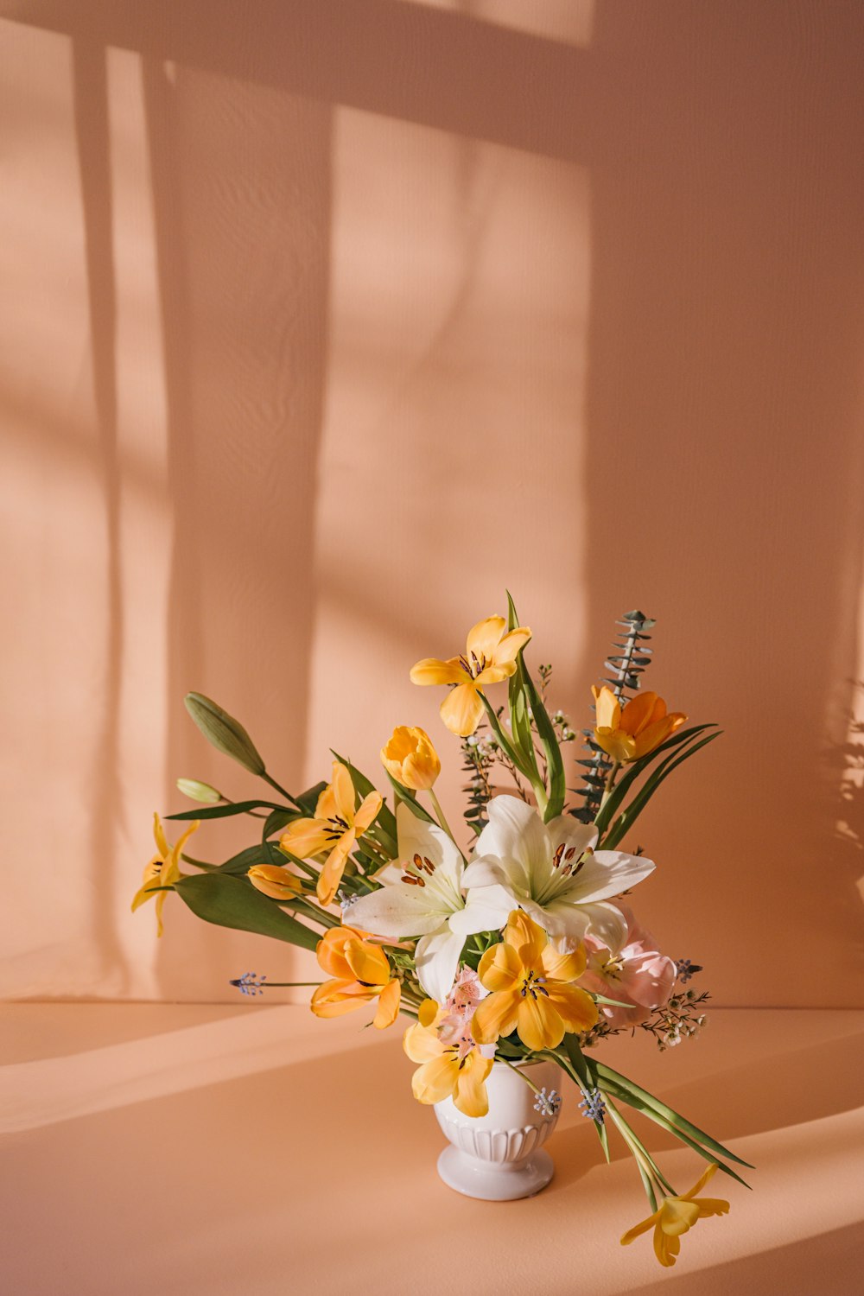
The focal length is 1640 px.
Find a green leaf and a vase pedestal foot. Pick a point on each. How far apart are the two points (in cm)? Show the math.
Green leaf: pixel (662, 1111), depth ~ 121.7 cm
Vase pedestal foot: pixel (495, 1176), depth ~ 133.8 cm
Offset in the image plane ~ 14.8 cm
Depth offset = 133.8 - 121.7 = 12.1 cm
Straight-line distance = sqrt(offset in the image plane**2 + depth offset**2) = sqrt(14.8**2 + 12.1**2) = 19.1 cm
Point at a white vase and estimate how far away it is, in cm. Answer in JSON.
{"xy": [500, 1137], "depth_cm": 131.4}
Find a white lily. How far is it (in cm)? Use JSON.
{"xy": [427, 904], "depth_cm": 124.3}
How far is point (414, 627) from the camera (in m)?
1.618
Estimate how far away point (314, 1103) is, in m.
1.486
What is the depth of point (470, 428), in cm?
159.1
